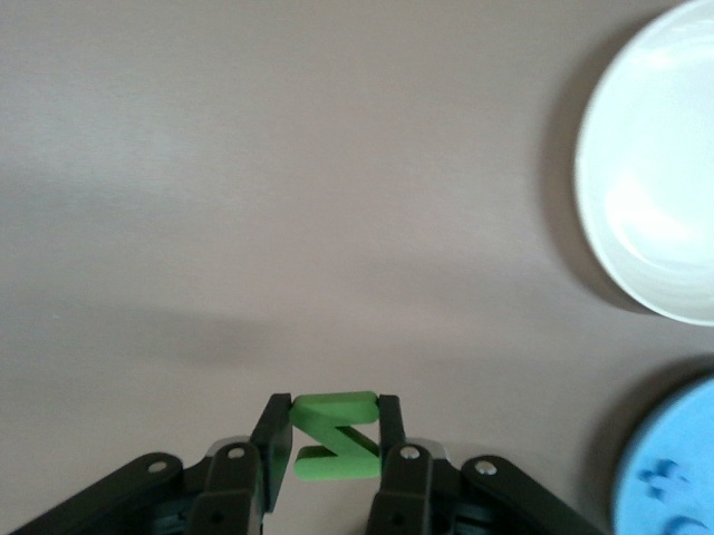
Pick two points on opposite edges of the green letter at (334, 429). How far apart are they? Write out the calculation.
Physical size ≈ 2.9 cm
Edges: (333, 394), (337, 479)
Size in pixels = sqrt((337 - 333)^2 + (479 - 394)^2) = 85 px
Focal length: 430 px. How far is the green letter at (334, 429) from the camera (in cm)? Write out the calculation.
Distance from the camera = focal length * physical size / size in pixels = 430 * 2.9 / 85 = 14.7 cm
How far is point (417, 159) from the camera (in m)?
0.269
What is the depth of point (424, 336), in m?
0.284
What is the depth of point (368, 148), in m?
0.266
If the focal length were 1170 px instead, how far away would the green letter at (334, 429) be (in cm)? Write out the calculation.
Distance from the camera = focal length * physical size / size in pixels = 1170 * 2.9 / 85 = 39.9 cm
